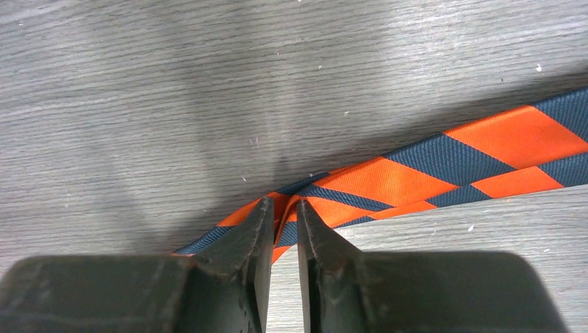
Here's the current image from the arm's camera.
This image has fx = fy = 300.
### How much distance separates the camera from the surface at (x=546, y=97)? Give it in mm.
125 mm.

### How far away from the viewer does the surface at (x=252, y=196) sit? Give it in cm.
16.1 cm.

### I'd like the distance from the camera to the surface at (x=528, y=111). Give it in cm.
12.0 cm.

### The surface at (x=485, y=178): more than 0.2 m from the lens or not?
No.

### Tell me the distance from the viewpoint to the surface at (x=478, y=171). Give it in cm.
13.5 cm.

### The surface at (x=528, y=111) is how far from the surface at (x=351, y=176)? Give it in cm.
7.6 cm.

